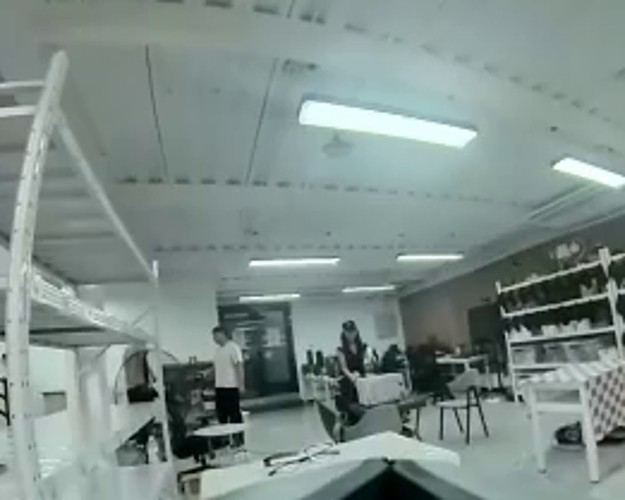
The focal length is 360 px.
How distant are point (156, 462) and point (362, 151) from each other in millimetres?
2766

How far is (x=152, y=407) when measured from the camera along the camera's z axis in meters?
2.157

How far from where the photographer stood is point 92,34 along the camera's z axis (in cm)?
149.1

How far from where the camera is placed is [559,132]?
267.0cm

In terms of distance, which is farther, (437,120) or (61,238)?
(437,120)

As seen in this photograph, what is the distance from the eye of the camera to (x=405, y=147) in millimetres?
3017

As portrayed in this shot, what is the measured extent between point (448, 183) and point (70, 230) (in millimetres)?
3418

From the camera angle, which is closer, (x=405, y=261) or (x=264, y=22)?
(x=264, y=22)

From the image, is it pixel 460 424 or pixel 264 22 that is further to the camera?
pixel 460 424

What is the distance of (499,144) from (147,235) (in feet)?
13.764

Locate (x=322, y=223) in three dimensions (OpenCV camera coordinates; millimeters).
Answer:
(116, -336, 4595)

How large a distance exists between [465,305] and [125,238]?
15.747ft

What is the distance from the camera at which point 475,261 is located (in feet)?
17.060

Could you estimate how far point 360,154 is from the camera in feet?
10.229

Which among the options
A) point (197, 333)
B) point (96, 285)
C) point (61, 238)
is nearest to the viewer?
point (61, 238)

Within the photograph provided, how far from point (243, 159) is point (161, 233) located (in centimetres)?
203.5

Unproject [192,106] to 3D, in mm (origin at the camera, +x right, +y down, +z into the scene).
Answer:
(-830, -977, 2410)

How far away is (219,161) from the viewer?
3115 mm

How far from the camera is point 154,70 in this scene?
6.707 ft

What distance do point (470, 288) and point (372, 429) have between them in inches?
134.89

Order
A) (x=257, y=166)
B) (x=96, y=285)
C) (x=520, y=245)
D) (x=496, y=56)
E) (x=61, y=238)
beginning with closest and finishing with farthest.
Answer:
1. (x=61, y=238)
2. (x=496, y=56)
3. (x=96, y=285)
4. (x=257, y=166)
5. (x=520, y=245)

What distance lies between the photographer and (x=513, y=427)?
3.449 metres

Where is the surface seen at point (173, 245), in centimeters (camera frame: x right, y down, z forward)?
(-191.3, -8.0, 495.9)
